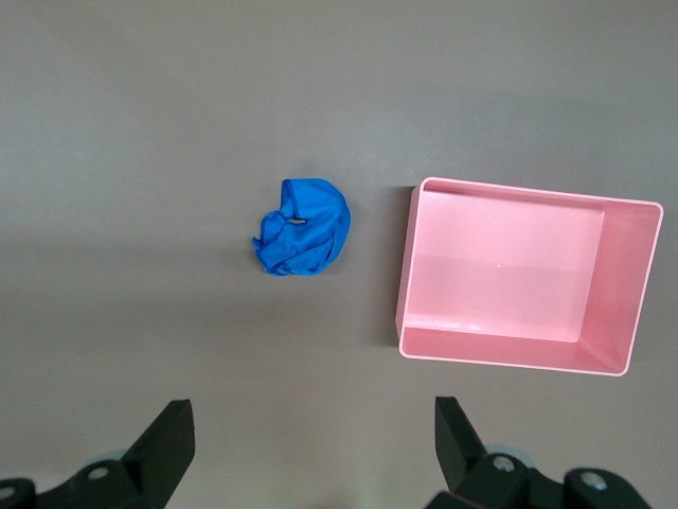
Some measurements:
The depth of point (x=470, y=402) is 68cm.
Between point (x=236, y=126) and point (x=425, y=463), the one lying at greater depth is point (x=425, y=463).
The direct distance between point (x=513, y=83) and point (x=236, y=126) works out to 41cm.
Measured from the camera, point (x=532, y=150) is 61cm away.
